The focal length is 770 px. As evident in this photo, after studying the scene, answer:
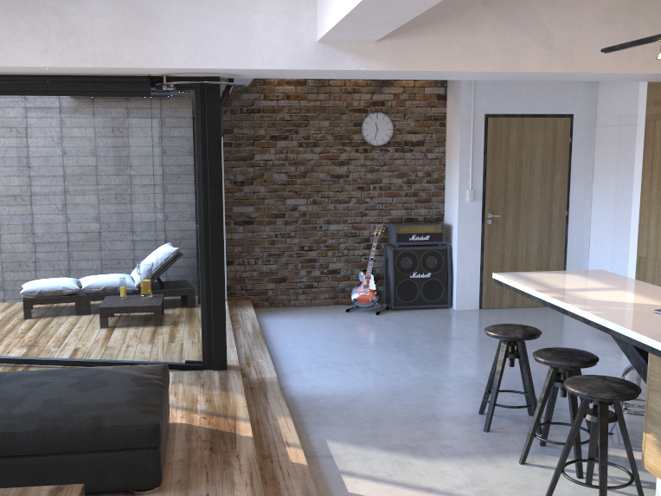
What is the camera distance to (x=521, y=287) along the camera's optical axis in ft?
16.1

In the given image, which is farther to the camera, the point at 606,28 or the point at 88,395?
the point at 606,28

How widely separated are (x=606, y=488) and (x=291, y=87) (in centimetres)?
581

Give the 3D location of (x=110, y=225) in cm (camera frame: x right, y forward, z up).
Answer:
(-157, 547, 16)

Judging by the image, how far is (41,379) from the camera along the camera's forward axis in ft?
13.1

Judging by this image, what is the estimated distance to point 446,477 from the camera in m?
4.14

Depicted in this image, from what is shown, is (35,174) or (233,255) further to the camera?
(233,255)

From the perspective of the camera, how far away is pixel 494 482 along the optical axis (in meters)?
4.08

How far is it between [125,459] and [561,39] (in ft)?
12.2

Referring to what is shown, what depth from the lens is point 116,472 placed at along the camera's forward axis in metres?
3.42

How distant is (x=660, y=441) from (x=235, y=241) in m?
5.69

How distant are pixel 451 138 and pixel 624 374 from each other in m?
4.31

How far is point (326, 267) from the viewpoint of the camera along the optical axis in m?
8.67

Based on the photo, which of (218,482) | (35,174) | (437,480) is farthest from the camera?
(35,174)

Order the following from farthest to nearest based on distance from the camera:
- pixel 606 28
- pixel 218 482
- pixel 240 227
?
pixel 240 227
pixel 606 28
pixel 218 482

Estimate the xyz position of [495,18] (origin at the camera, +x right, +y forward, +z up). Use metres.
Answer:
(1.05, 4.97, 1.46)

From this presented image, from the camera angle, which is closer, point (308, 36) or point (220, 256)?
point (308, 36)

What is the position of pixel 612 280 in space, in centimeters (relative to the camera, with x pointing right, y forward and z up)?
(184, 503, -22)

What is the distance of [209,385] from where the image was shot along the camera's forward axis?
5.11 metres

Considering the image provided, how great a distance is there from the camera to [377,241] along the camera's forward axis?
873 centimetres

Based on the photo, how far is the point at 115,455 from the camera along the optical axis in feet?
11.2

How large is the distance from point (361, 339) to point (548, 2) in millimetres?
3441

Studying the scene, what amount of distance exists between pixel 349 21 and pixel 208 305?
2308 millimetres
